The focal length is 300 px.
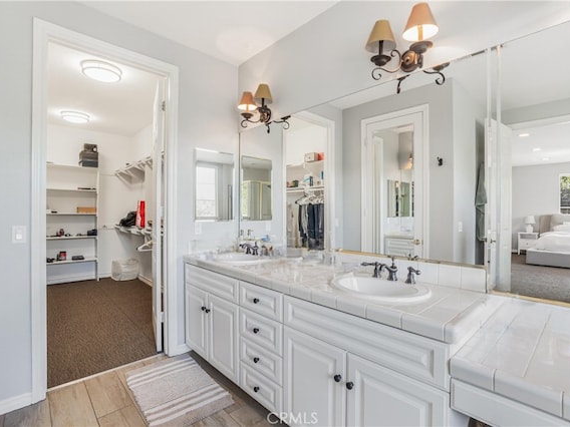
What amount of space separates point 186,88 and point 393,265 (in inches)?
88.6

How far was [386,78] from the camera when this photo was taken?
5.82 feet

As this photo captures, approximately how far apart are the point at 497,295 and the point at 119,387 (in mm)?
2426

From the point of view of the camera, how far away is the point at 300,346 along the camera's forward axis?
149cm

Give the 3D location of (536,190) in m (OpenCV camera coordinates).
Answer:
(1.15, -0.10, 1.32)

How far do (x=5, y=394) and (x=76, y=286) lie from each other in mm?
3495

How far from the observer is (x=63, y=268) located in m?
5.18

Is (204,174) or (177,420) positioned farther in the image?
(204,174)

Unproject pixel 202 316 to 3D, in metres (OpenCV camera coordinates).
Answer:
(-0.63, 0.79, 2.30)

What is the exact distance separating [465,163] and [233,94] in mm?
2228

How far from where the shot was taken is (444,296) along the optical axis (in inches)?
53.5

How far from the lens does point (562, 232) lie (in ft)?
4.14

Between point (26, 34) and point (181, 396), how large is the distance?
8.22 ft

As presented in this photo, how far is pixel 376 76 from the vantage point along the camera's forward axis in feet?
5.98

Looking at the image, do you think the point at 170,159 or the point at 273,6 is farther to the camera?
the point at 170,159

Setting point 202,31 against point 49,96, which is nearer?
point 202,31

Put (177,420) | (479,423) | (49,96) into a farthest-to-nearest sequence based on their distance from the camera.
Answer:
(49,96) > (177,420) > (479,423)

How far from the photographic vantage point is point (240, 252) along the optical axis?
282 cm

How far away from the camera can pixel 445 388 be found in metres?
0.98

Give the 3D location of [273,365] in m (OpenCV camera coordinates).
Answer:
(-0.06, 0.85, 1.65)

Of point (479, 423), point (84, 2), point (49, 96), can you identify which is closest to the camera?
point (479, 423)

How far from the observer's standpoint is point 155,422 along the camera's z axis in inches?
68.4

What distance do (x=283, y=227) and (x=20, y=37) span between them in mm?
2156
